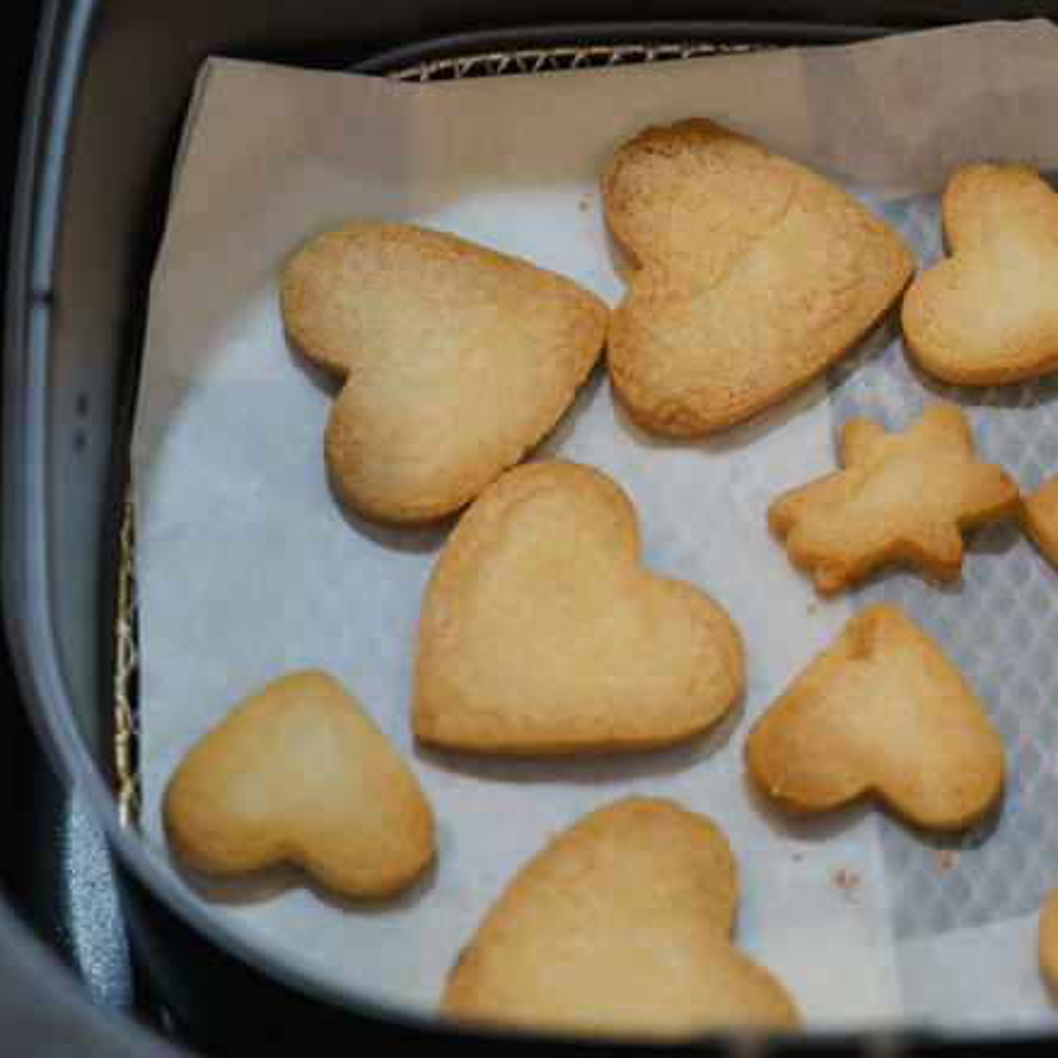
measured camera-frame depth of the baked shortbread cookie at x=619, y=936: 14.8 inches
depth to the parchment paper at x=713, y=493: 16.6 inches
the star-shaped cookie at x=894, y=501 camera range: 16.1 inches
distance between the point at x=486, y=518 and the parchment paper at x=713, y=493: 1.5 inches
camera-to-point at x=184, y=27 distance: 16.6 inches
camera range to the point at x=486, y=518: 16.1 inches
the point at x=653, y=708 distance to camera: 15.5 inches
